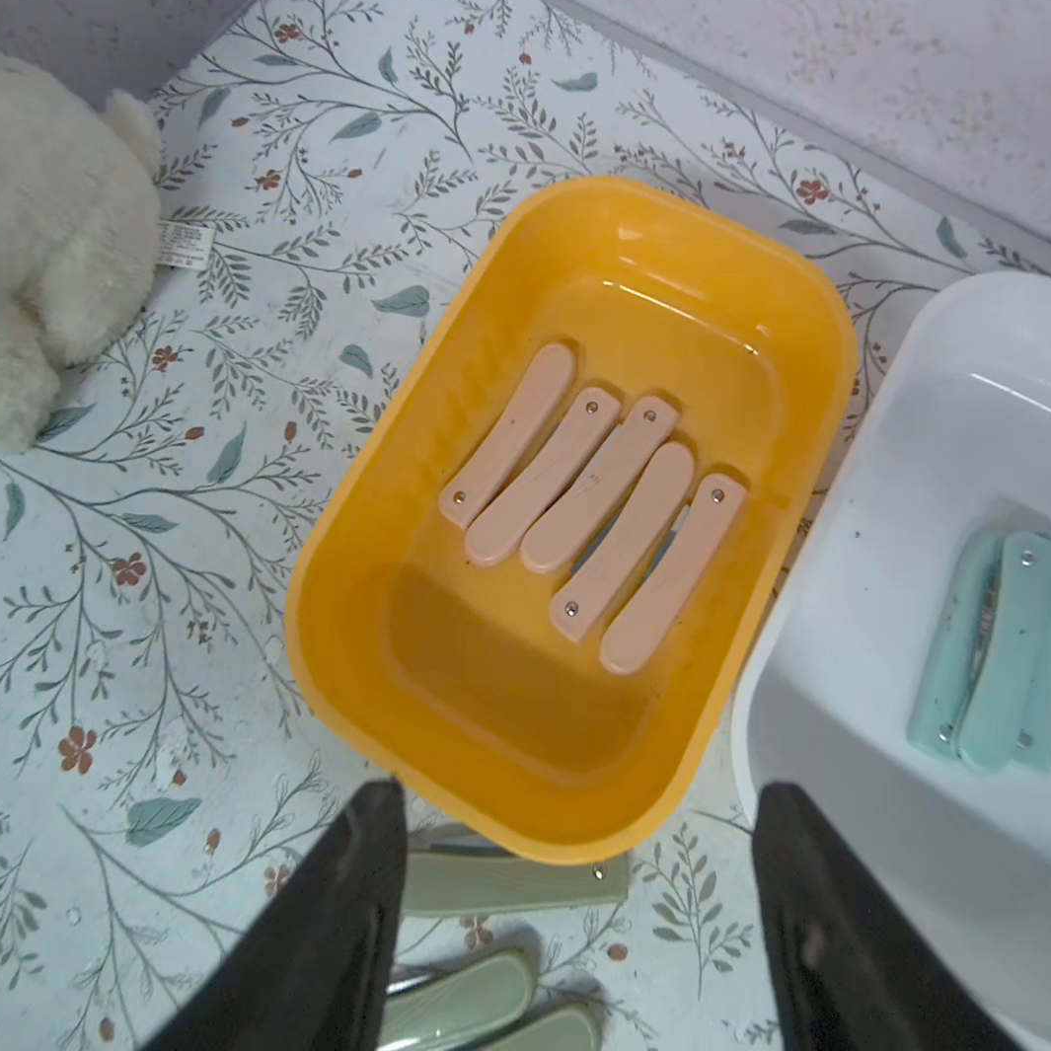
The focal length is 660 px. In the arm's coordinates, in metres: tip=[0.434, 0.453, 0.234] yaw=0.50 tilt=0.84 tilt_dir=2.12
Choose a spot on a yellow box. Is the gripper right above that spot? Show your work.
Yellow box: at (544, 748)
Where the gripper would land: (610, 762)
Error right in the picture ≈ -0.029 m
Error up in the picture ≈ 0.006 m
Picture right, in the arm's axes = (cos(yaw), sin(yaw)) = (cos(0.50), sin(0.50)) = (0.878, 0.479)
Picture up, in the arm's axes = (-sin(yaw), cos(yaw)) = (-0.479, 0.878)
Move = error right * picture right + error up * picture up = -0.029 * (0.878, 0.479) + 0.006 * (-0.479, 0.878) = (-0.028, -0.009) m
New position = tip + move = (0.434, 0.453) + (-0.028, -0.009) = (0.406, 0.444) m
Distance to move = sqrt((-0.028)^2 + (-0.009)^2) = 0.029 m
Lined up (within 0.02 m)? 0.029 >= 0.02, so no
